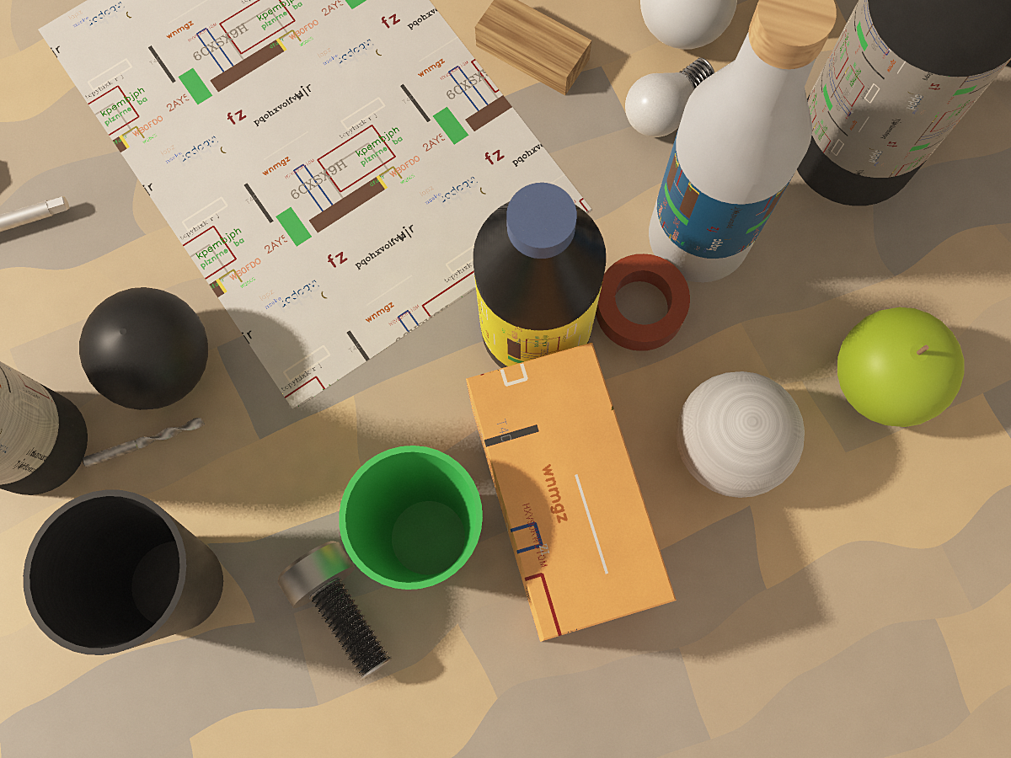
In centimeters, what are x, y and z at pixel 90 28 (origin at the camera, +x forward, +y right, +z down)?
(67.7, -25.8, -21.8)

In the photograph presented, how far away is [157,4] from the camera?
68.1 cm

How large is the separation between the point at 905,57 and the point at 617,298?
20.4cm

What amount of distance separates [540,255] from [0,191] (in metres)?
0.371

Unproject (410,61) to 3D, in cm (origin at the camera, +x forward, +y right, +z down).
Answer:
(66.9, -5.8, -19.6)

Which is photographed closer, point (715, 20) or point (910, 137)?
point (910, 137)

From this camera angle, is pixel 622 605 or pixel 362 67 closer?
pixel 622 605

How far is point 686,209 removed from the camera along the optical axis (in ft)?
1.806

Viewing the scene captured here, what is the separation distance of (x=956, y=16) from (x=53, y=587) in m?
0.477

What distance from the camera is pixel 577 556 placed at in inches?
20.52

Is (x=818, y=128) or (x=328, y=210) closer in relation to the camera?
(x=818, y=128)

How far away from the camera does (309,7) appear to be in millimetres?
679

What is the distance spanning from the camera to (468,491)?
512 millimetres

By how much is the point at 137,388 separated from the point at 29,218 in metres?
0.147

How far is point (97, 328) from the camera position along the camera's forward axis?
56.5 centimetres

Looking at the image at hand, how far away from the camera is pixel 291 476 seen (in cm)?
60.8

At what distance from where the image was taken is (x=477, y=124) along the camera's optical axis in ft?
2.160

